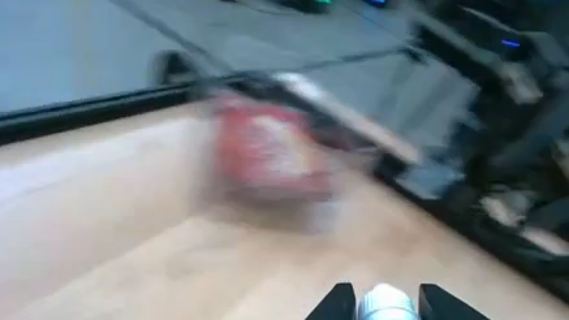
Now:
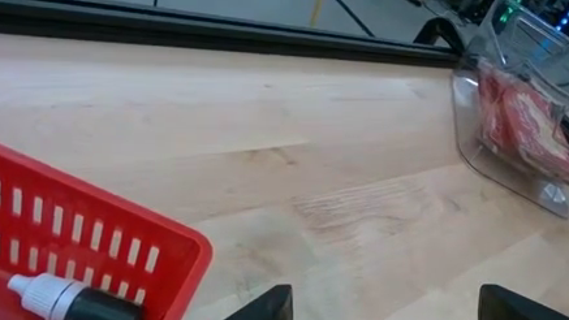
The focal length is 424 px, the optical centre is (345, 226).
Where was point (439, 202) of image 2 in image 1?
[159, 275]
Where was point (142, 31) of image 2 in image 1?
out of view
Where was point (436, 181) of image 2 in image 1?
[159, 250]
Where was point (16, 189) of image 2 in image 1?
out of view
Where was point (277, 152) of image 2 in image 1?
out of view
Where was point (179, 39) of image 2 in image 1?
out of view
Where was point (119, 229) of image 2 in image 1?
out of view
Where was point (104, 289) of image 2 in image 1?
out of view
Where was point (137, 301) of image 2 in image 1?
out of view
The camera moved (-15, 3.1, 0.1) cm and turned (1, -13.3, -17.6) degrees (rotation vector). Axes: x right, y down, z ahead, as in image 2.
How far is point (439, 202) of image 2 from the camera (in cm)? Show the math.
Same point in image 1: (159, 275)
Lens distortion: small
Corrected for the turn = (159, 275) rotated by (-1, 13.3, 17.6) degrees = (259, 239)
Shift in x = 259 - 439 = -180 px
Pixels from centre = 259 - 345 = -86 px
Depth = (focal length × move right - pixels from centre × move ahead) / shift = (424 × (-15) - (-86) × 0.1) / (-180) = (-6360 - (-8.6)) / (-180) = -6351.4 / (-180) = 35.3 cm
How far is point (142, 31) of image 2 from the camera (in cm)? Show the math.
Same point in image 1: out of view, so can't triangulate
Estimated depth ≈ 29.8 cm
